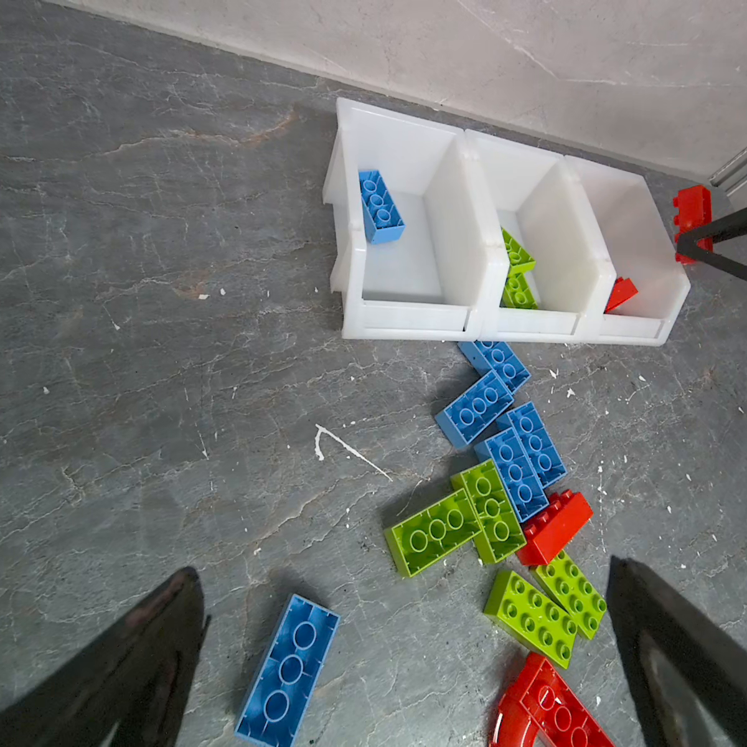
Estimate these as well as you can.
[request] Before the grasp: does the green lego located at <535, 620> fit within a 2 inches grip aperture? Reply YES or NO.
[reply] YES
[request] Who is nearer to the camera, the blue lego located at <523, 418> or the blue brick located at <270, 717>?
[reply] the blue brick
